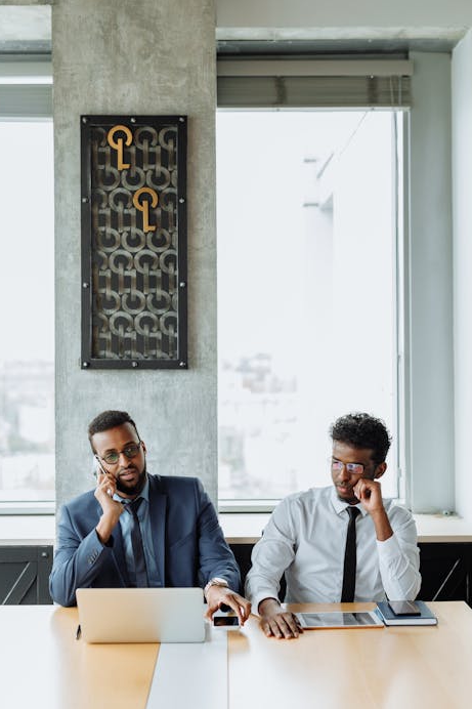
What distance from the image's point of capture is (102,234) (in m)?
3.59

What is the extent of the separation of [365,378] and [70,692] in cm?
325

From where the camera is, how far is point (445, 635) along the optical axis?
7.83 feet

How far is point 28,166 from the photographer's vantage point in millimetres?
4320

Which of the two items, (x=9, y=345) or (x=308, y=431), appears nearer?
(x=9, y=345)

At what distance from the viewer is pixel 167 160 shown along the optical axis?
360 cm

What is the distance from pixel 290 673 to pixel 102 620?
544 mm

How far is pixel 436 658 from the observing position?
7.25ft

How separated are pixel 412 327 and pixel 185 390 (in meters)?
1.26

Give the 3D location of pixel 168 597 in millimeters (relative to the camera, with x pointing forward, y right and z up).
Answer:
(2255, -187, -672)

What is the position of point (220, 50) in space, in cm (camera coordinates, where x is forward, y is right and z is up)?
(404, -8, 149)

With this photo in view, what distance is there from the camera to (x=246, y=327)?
4534 millimetres

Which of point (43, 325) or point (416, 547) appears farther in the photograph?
point (43, 325)

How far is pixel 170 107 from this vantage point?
141 inches

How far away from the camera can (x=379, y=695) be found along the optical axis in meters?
1.97

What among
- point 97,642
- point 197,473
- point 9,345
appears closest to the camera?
point 97,642

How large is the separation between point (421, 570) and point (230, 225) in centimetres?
204

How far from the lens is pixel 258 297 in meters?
4.58

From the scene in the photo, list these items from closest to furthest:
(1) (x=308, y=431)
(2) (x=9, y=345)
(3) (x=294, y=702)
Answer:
(3) (x=294, y=702), (2) (x=9, y=345), (1) (x=308, y=431)

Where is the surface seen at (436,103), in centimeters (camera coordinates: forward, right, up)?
(412, 100, 125)

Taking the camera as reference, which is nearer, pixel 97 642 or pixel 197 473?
pixel 97 642

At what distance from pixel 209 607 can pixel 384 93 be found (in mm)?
2712

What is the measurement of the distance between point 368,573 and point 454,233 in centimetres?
189
